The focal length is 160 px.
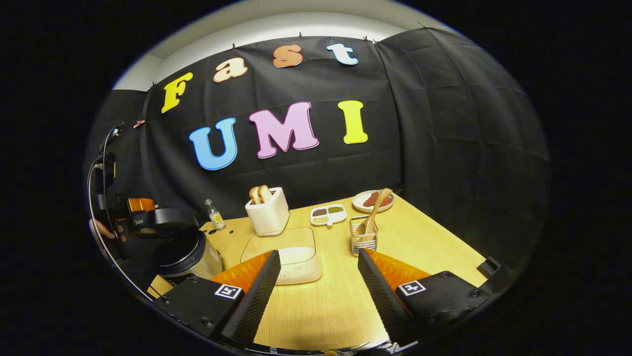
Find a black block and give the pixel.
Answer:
(489,267)

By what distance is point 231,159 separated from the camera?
0.803 metres

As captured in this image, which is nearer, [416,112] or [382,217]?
[382,217]

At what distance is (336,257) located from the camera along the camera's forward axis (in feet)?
1.408

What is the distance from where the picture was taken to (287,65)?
0.729 metres

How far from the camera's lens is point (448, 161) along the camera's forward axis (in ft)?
2.389

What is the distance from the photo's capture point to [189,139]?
702mm

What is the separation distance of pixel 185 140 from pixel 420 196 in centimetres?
163.7

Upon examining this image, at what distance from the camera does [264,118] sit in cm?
78.4

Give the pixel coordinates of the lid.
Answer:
(168, 217)

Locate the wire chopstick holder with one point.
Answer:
[364,243]

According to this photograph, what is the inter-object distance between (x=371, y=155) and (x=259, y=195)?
0.741 metres

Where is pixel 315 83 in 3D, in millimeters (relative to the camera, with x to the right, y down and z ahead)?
(-10, -688, 799)

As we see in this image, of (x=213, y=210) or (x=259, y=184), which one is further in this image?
(x=259, y=184)

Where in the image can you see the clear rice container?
(291, 257)

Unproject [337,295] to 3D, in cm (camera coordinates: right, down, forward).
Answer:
(4.9, 30.4, 28.0)

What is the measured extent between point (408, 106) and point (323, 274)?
3.999 ft

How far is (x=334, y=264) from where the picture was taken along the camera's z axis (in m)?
0.400

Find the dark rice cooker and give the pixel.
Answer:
(188,257)

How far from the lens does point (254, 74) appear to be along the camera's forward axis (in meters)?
0.691

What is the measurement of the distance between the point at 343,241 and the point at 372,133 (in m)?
0.781

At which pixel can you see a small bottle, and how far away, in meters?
(215,217), 0.681 meters
